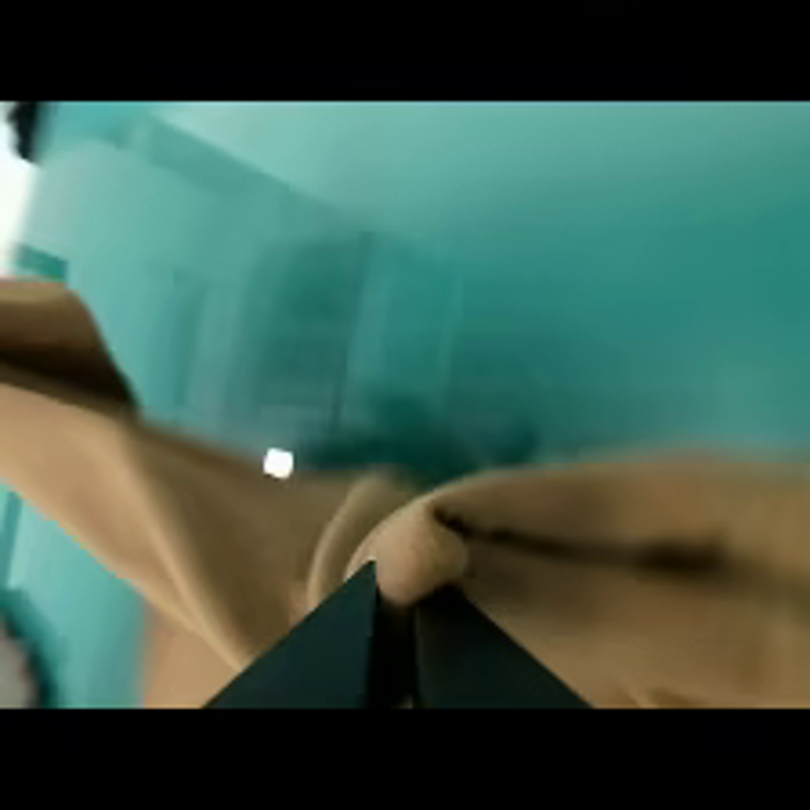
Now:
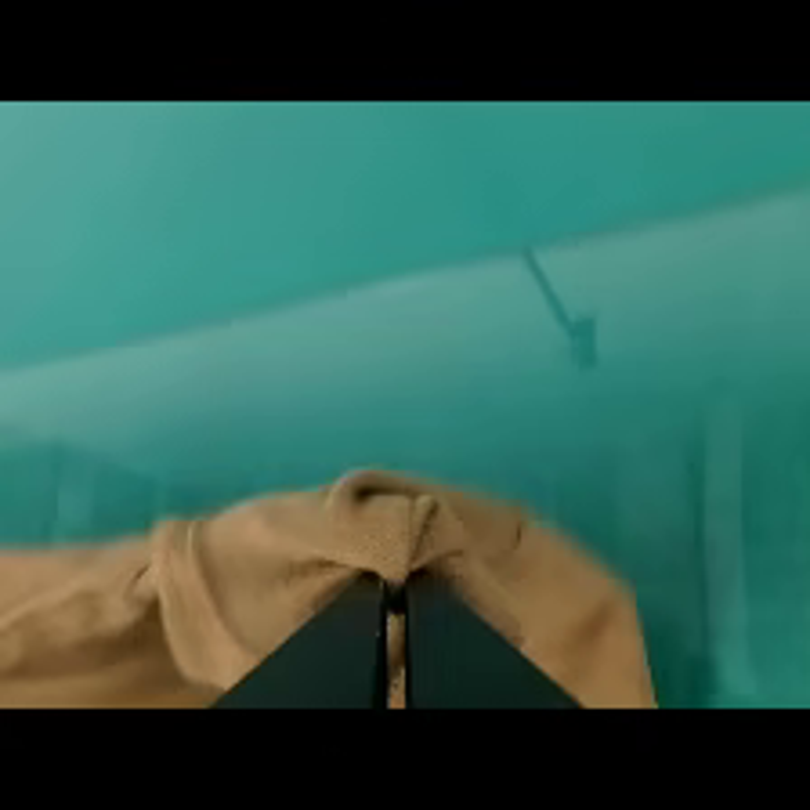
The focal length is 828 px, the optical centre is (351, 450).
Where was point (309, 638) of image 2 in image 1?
on the gripper
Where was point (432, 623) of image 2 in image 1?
on the gripper
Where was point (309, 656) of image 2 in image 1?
on the gripper
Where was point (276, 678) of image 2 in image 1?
on the gripper
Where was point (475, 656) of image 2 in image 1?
on the gripper
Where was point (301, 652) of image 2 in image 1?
on the gripper
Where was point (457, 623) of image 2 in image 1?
on the gripper
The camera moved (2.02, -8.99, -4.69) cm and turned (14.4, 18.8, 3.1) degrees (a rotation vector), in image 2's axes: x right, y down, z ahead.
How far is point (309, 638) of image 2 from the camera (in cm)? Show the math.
In image 1: it moves with the camera, so can't triangulate
Depth ≈ 15.2 cm
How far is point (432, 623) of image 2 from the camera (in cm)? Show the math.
In image 1: it moves with the camera, so can't triangulate
Depth ≈ 15.7 cm
